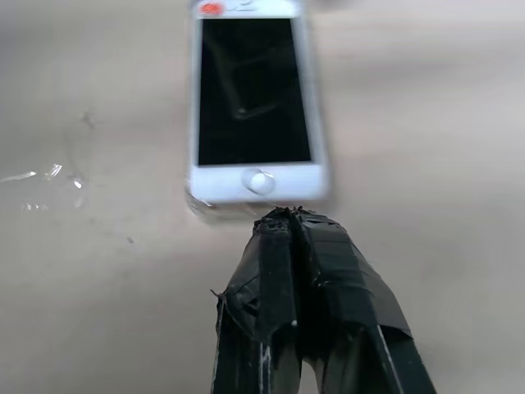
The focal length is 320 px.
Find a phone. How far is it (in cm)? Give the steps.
Location: (257, 151)
Edges: (191, 104), (316, 99)
Size in the image = sqrt((316 - 191)^2 + (104 - 99)^2) = 125 px
Actual size: about 6.0 cm
Distance from the camera = focal length * actual size / size in the image = 320 * 6.0 / 125 = 15.4 cm
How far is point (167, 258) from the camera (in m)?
0.13
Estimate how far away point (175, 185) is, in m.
0.14
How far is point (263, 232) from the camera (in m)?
0.08
